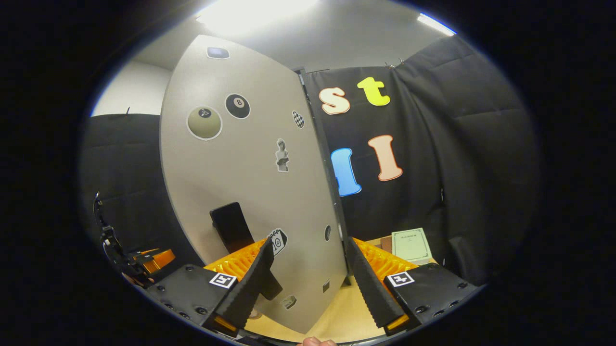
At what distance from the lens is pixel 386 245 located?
0.604 meters

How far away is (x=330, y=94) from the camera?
0.863 m

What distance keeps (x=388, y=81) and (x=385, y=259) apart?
124.4 centimetres

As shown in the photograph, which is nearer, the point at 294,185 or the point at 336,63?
the point at 294,185

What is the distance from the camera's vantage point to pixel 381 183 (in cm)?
85.1

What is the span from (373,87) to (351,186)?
2.625 feet

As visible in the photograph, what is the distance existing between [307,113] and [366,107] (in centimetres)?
69.4

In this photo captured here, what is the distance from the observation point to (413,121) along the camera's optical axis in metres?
0.766

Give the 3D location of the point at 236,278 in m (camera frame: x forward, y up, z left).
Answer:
(0.064, -0.068, 0.042)

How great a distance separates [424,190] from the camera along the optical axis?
754 millimetres

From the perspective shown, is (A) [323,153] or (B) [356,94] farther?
(B) [356,94]

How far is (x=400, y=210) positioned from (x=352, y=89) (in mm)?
962

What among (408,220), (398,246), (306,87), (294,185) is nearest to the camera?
(294,185)

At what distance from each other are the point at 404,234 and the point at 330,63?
4.511ft

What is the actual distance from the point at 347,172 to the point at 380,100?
0.611 metres

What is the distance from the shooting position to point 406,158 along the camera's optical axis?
815 mm

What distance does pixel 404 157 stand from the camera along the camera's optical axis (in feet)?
2.684

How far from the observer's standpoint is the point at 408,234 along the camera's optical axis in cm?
56.3

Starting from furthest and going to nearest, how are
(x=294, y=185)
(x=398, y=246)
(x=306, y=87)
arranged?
(x=398, y=246)
(x=306, y=87)
(x=294, y=185)

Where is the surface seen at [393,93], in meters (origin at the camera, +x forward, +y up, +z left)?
(0.809, 0.657, -0.594)

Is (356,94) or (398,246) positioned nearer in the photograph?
(398,246)

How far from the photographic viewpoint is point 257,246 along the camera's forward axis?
0.121m

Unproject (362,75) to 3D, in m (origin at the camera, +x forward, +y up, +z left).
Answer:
(0.846, 0.845, -0.394)
